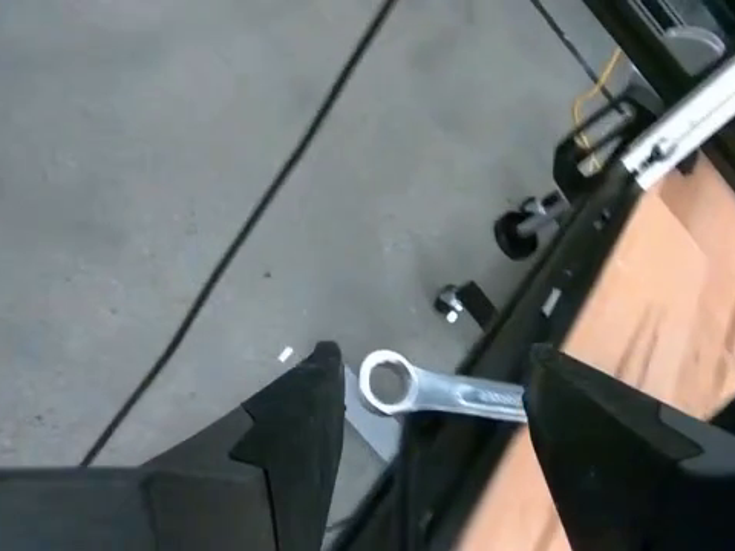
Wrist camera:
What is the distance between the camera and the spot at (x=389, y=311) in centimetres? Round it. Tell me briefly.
Roughly 104 cm.

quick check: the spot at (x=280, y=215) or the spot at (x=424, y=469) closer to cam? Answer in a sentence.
The spot at (x=424, y=469) sits closer.

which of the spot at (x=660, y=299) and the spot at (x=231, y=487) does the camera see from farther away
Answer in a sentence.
The spot at (x=660, y=299), it's more distant.

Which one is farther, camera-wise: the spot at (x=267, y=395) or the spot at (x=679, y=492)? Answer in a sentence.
It's the spot at (x=267, y=395).

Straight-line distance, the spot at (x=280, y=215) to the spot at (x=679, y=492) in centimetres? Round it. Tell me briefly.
About 99 cm apart.

